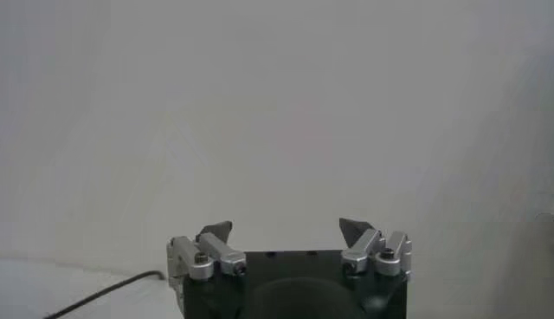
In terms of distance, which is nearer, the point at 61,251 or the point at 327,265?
the point at 327,265

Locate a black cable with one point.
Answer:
(95, 294)

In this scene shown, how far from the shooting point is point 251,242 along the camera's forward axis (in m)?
0.468

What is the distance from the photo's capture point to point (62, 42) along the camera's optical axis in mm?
420

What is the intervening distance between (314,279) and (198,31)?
0.397m

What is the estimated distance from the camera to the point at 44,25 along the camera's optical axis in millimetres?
416

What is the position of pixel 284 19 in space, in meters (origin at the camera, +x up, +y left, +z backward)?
(0.209, -0.007, -0.410)

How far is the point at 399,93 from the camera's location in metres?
0.424

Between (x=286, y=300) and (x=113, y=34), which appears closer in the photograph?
(x=286, y=300)

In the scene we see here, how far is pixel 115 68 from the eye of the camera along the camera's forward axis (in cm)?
42.6

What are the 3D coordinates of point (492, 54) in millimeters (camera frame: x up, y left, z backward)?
(161, -312, -412)

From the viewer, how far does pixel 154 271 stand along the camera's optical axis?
48.6 centimetres

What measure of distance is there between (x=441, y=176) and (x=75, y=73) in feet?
1.918

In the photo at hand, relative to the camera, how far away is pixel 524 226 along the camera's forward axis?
448mm

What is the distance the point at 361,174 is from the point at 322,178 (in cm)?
6.1

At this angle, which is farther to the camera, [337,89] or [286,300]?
[337,89]

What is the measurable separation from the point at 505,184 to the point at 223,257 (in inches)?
18.99

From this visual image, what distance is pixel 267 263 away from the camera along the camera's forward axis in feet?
0.502
